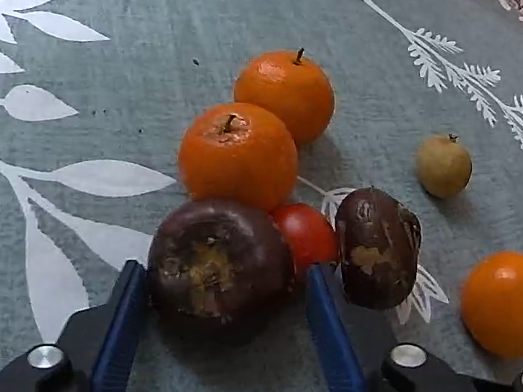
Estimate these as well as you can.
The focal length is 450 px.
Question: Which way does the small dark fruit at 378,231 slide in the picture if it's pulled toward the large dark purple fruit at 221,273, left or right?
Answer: left

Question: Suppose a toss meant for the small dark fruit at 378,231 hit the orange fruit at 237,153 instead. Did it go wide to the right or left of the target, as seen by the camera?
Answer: left

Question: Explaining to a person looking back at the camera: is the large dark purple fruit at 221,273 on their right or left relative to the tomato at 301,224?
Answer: right

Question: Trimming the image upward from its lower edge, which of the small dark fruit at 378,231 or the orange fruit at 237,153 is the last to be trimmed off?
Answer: the orange fruit

